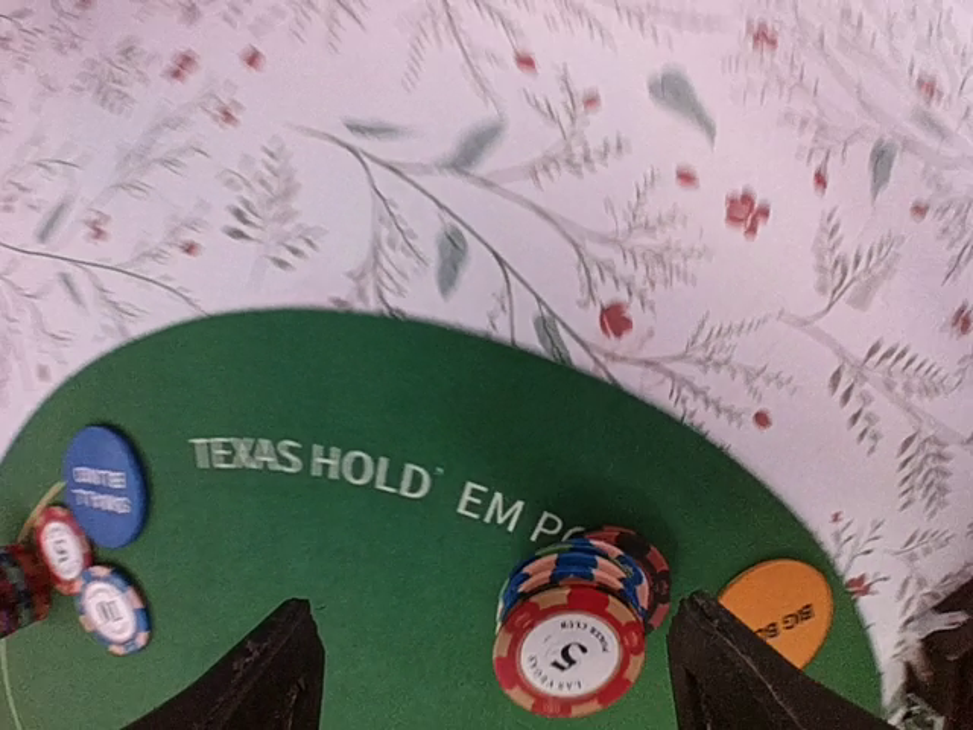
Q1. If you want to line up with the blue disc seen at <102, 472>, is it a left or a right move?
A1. My answer: left.

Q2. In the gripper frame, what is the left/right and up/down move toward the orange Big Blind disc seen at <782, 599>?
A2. Move the gripper 9.6 cm to the right and 4.4 cm down.

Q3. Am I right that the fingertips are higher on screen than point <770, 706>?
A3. Yes.

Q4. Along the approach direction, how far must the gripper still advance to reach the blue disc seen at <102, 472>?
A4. That'd be 6.5 cm.

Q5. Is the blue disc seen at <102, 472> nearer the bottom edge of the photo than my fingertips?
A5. No.

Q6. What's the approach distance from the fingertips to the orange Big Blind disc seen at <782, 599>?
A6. 3.1 cm.

